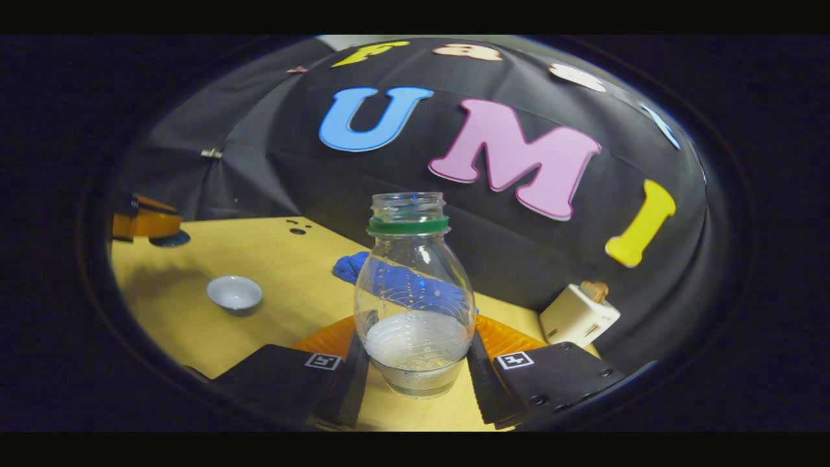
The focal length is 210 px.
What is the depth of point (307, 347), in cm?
9.2
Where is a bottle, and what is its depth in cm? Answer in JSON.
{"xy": [413, 290], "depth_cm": 8.8}
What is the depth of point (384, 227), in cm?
8.7
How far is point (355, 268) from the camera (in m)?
0.426
